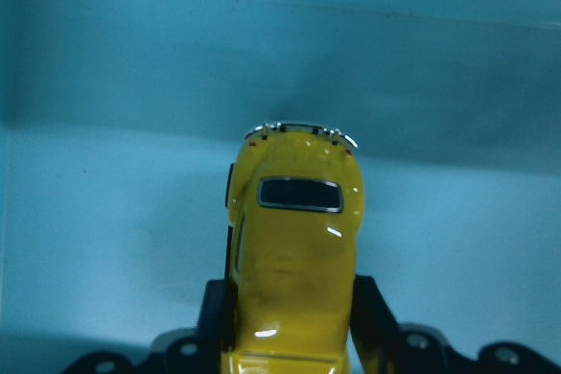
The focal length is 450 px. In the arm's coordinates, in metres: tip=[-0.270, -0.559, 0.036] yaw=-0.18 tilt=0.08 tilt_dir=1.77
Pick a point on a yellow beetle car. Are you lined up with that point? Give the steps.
Yellow beetle car: pixel (295, 192)
Going straight down, the gripper lands at: (288, 304)
Gap right in the image: about 0.002 m
Gap up in the image: about 0.042 m
Image right, in the arm's axes = (cos(yaw), sin(yaw)) = (cos(-0.18), sin(-0.18)) = (0.984, -0.179)
Image up, in the arm's axes = (-sin(yaw), cos(yaw)) = (0.179, 0.984)
Move = gap right * image right + gap up * image up = 0.002 * (0.984, -0.179) + 0.042 * (0.179, 0.984) = (0.009, 0.041) m
Target = tip + move = (-0.270, -0.559) + (0.009, 0.041) = (-0.261, -0.518) m
Length of the move = sqrt(0.009^2 + 0.041^2) = 0.042 m
Lined up (within 0.02 m)? 0.042 >= 0.02, so no
